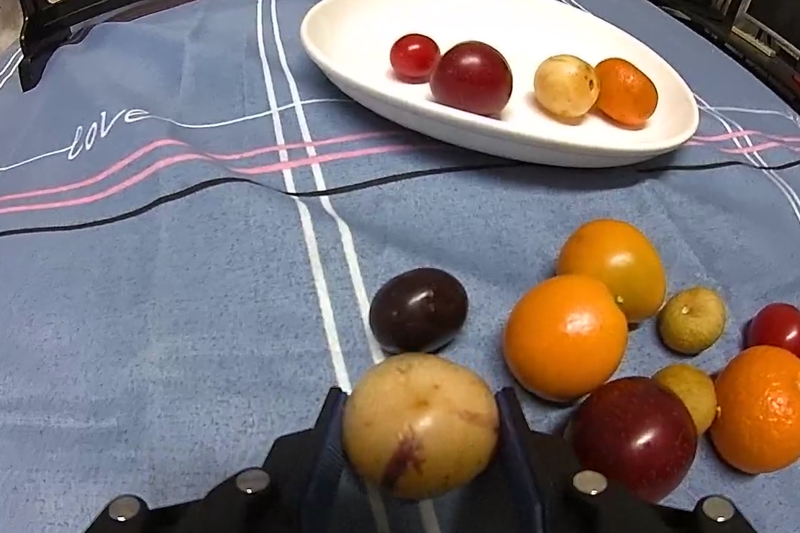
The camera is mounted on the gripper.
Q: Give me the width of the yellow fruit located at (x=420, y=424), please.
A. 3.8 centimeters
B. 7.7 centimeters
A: A
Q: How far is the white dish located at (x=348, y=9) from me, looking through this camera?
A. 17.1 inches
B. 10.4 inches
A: B
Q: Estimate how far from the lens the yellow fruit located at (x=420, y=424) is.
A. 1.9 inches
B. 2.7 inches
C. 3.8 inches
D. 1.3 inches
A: C
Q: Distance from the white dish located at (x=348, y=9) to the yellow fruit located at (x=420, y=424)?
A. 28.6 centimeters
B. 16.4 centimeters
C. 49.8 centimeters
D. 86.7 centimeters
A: A
